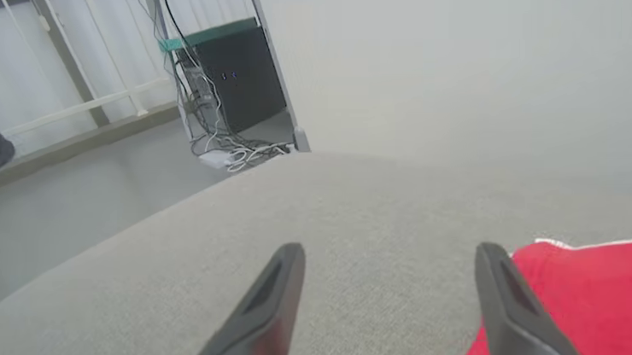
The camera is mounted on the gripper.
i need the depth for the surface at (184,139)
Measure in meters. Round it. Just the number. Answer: 2.43
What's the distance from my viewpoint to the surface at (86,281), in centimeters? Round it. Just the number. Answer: 45
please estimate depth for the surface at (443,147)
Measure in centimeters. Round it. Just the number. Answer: 84
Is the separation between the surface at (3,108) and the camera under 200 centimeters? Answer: No.
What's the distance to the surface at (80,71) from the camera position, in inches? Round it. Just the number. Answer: 104
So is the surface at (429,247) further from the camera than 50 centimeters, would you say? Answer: No.
